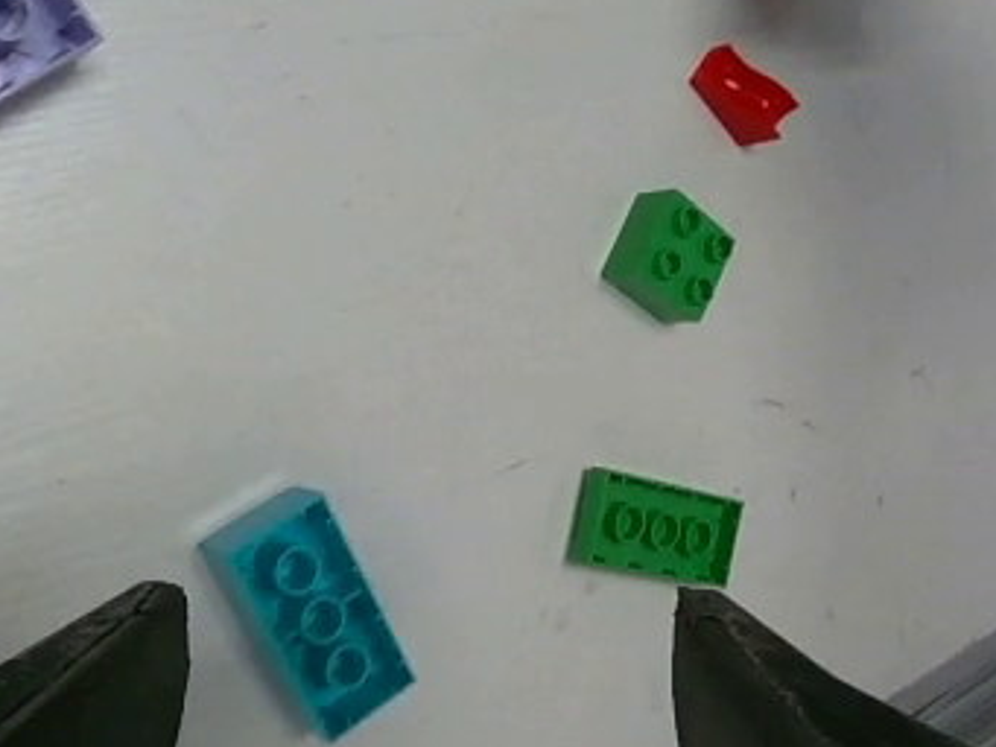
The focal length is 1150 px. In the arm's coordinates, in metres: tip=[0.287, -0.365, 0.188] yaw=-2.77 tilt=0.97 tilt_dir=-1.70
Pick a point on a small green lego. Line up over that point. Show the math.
Small green lego: pixel (667, 266)
Where the gripper would land: (61, 507)
Gap right in the picture ≈ 0.184 m
Gap up in the picture ≈ 0.070 m
Picture right, in the arm's axes = (cos(yaw), sin(yaw)) = (cos(-2.77), sin(-2.77)) = (-0.932, -0.363)
Picture up, in the arm's axes = (-sin(yaw), cos(yaw)) = (0.363, -0.932)
Move = gap right · picture right + gap up · picture up = 0.184 · (-0.932, -0.363) + 0.070 · (0.363, -0.932) = (-0.146, -0.132) m
Target = tip + move = (0.287, -0.365) + (-0.146, -0.132) = (0.141, -0.497) m
Distance to move = √((-0.146)² + (-0.132)²) = 0.197 m
Already lined up (within 0.02 m)? 0.197 ≥ 0.02, so no
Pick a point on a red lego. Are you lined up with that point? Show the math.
Red lego: pixel (743, 100)
Where the gripper would land: (61, 507)
Gap right in the picture ≈ 0.223 m
Gap up in the picture ≈ 0.129 m
Picture right, in the arm's axes = (cos(yaw), sin(yaw)) = (cos(-2.77), sin(-2.77)) = (-0.932, -0.363)
Picture up, in the arm's axes = (-sin(yaw), cos(yaw)) = (0.363, -0.932)
Move = gap right · picture right + gap up · picture up = 0.223 · (-0.932, -0.363) + 0.129 · (0.363, -0.932) = (-0.161, -0.201) m
Target = tip + move = (0.287, -0.365) + (-0.161, -0.201) = (0.126, -0.566) m
Distance to move = √((-0.161)² + (-0.201)²) = 0.258 m
Lined up (within 0.02 m)? 0.258 ≥ 0.02, so no
